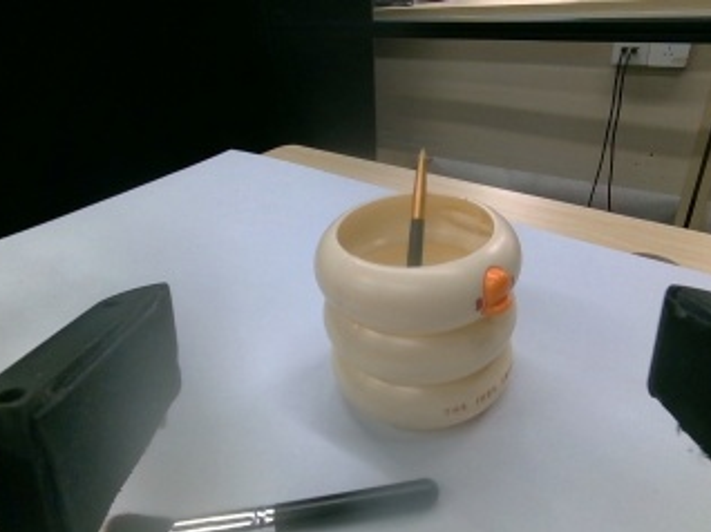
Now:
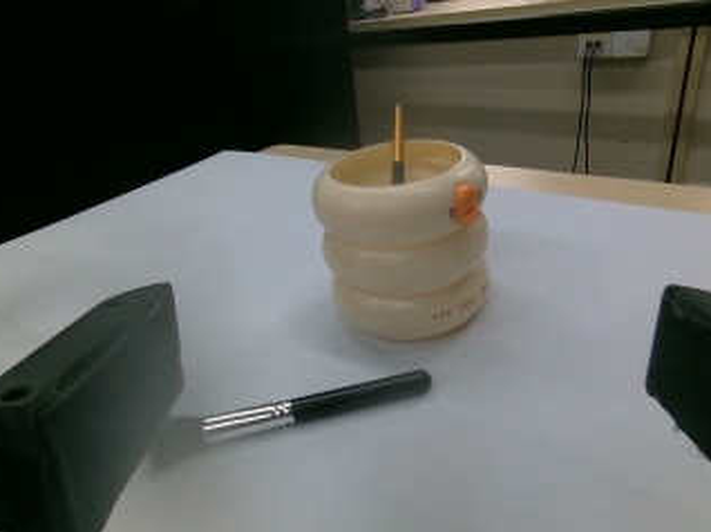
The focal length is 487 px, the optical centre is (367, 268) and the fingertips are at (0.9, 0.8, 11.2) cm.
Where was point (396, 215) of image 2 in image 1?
[412, 300]
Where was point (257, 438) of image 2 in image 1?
out of view
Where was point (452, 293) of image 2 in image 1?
[470, 384]
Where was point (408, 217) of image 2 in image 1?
[425, 304]
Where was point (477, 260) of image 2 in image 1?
[501, 347]
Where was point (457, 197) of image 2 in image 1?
[486, 286]
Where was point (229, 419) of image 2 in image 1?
[201, 524]
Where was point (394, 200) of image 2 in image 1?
[411, 282]
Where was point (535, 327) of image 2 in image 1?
[561, 424]
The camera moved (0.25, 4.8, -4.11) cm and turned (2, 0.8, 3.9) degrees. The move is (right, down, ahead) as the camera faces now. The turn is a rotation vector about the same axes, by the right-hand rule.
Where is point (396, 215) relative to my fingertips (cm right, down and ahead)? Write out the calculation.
Same point in image 1: (412, 300)
Lens distortion: small
Without the rotation = (412, 300) rotated by (-2, -0.8, -3.9) degrees = (408, 314)
Shift in y = 314 - 215 = 99 px
Pixels from centre = 314 - 268 = 46 px
Depth = (focal length · move down - pixels from centre · move ahead) / shift = (487 · 4.8 - 46 · (-4.11)) / 99 = (2337.6 - (-189.06)) / 99 = 2526.66 / 99 = 25.5 cm
Right of the camera = (x - centre x) · depth / focal length = (396 - 367) · 25.5 / 487 = 1.5 cm
Down from the camera = (y - centre y) · depth / focal length = (215 - 268) · 25.5 / 487 = -2.8 cm
From the fingertips = (right, down, depth) - fingertips = (1.5, -2.8, 25.5) - (0.9, 0.8, 11.2) = (0.6, -3.6, 14.3) cm
Between the fingers? no
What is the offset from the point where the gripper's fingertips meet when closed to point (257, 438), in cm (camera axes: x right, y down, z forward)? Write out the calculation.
Same point in image 1: out of view, so can't triangulate
Depth ≈ 25.1 cm
Right of the camera = (x - centre x) · depth / focal length = (257 - 367) · 25.1 / 487 = -5.7 cm
Down from the camera = (y - centre y) · depth / focal length = (438 - 268) · 25.1 / 487 = 8.8 cm
From the fingertips = (right, down, depth) - fingertips = (-5.7, 8.8, 25.1) - (0.9, 0.8, 11.2) = (-6.6, 8.0, 13.9) cm
Between the fingers? no
